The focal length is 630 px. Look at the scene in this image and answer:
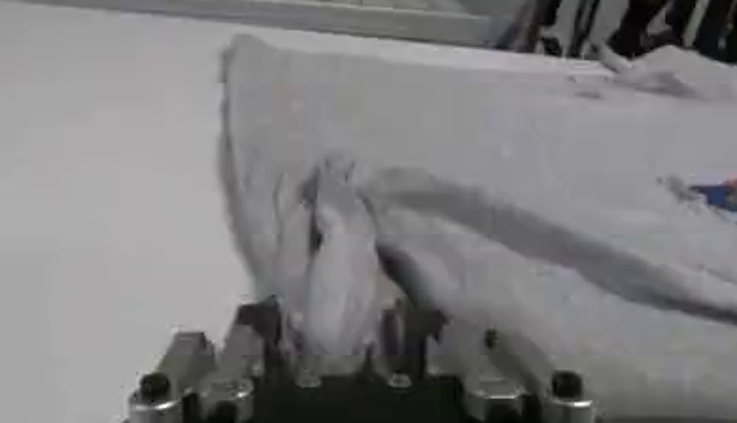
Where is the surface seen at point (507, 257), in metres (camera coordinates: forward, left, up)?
(0.285, -0.060, -0.020)

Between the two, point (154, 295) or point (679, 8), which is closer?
point (154, 295)

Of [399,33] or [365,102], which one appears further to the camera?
[399,33]

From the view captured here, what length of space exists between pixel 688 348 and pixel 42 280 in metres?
0.241

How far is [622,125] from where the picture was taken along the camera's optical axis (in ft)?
1.501

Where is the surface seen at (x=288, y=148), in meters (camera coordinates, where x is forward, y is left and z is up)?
(0.337, 0.045, 0.035)

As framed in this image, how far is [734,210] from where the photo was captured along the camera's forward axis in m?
0.371

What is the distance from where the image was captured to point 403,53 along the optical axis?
1.787 feet

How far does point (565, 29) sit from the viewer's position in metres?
1.145

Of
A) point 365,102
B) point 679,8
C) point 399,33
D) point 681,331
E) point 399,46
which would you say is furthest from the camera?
point 679,8

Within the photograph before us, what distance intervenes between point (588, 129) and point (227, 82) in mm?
248

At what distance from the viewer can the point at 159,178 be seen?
11.79 inches

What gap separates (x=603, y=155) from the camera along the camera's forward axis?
408mm

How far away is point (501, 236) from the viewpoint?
0.295 m

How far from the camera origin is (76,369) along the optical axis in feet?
0.638

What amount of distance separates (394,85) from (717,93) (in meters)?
0.291

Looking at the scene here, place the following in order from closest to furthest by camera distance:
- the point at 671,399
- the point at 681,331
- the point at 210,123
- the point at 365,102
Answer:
the point at 671,399
the point at 681,331
the point at 210,123
the point at 365,102

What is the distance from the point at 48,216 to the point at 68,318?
2.63 inches

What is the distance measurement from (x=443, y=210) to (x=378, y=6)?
741mm

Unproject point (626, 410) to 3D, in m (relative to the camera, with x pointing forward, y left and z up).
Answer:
(0.217, -0.083, -0.064)

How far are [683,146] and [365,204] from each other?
26.2 centimetres

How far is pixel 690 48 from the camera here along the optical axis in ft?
3.985

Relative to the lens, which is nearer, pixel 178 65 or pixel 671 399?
pixel 671 399
